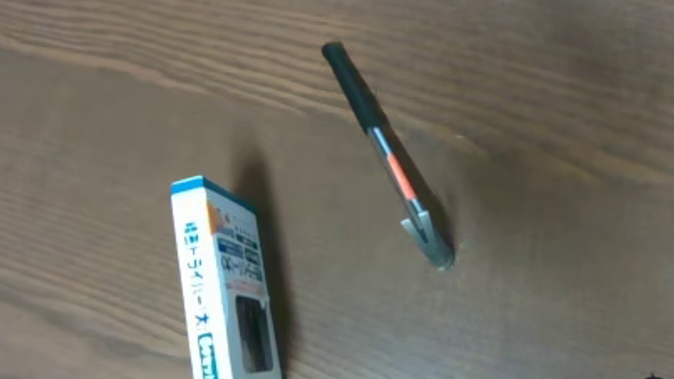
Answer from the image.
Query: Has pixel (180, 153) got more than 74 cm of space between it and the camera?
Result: No.
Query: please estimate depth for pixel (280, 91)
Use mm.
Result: Approximately 421 mm.
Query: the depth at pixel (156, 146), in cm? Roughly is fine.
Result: Its depth is about 43 cm.
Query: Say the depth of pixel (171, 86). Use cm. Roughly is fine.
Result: The camera is 45 cm from pixel (171, 86).
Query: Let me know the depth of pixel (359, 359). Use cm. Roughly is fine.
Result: Somewhere near 35 cm.
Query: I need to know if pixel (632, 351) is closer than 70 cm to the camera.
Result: Yes.
